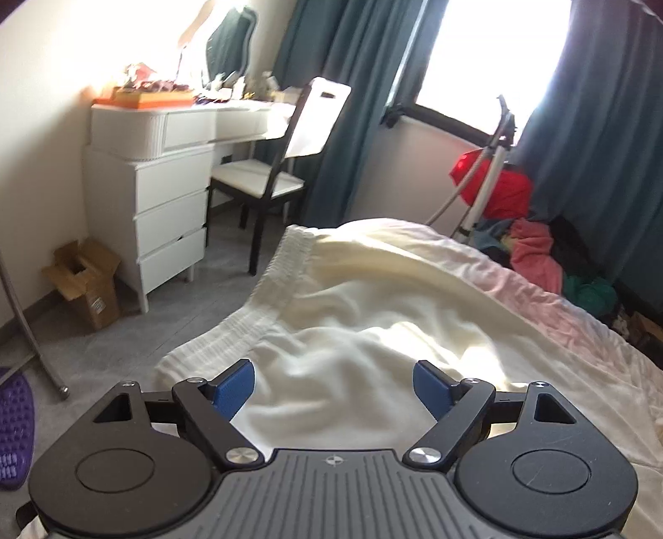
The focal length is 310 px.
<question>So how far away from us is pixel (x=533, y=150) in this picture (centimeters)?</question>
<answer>About 131.6 cm from the camera.</answer>
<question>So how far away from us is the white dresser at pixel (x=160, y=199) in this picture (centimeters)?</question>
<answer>About 92.4 cm from the camera.</answer>
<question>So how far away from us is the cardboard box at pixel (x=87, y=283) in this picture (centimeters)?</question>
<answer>About 85.0 cm from the camera.</answer>
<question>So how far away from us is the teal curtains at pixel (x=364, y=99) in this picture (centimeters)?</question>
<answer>About 157.5 cm from the camera.</answer>
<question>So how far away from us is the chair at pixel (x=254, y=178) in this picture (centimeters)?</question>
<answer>About 142.0 cm from the camera.</answer>
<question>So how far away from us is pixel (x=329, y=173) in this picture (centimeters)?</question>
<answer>About 181.5 cm from the camera.</answer>
